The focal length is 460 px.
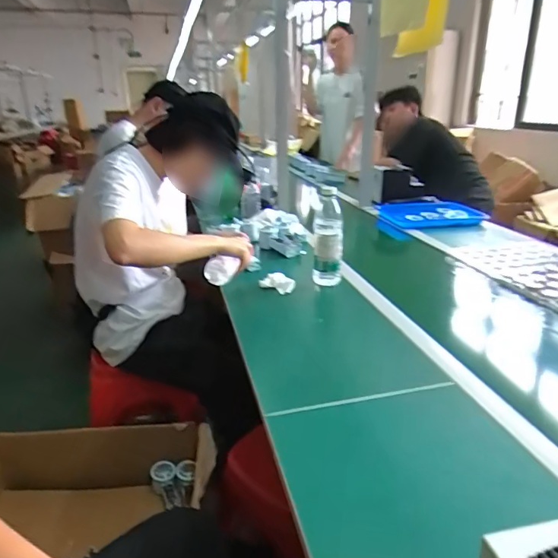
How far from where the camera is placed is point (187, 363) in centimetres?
122.6

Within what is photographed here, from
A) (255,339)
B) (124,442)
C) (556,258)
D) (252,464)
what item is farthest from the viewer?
(556,258)

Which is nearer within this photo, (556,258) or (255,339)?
(255,339)

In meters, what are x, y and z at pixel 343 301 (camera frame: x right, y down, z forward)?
(0.146, 0.051, 1.053)

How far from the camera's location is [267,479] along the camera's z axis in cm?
90.6

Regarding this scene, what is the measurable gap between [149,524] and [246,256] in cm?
62.6

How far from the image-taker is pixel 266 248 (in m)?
1.418

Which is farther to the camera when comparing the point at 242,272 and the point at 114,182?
the point at 242,272

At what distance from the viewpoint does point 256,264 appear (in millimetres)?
1236

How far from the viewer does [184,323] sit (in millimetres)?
1252

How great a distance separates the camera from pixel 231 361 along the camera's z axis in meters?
1.179

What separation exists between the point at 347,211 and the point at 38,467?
1.553 m

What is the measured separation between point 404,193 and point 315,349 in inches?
52.27

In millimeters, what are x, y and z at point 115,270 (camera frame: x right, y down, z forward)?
(-430, -23, 1219)

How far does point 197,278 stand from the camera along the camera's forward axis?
181.8cm

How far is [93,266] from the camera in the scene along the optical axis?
3.998ft

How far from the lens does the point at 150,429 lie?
1.152m

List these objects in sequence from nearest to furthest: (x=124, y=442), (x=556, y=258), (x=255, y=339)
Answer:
(x=255, y=339) < (x=124, y=442) < (x=556, y=258)

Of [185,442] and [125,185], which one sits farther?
[185,442]

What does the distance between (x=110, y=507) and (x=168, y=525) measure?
0.599 meters

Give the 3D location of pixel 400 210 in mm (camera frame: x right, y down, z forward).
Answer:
(496, -281, 1896)

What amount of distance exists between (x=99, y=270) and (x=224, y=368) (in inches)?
16.50

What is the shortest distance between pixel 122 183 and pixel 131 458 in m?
0.679
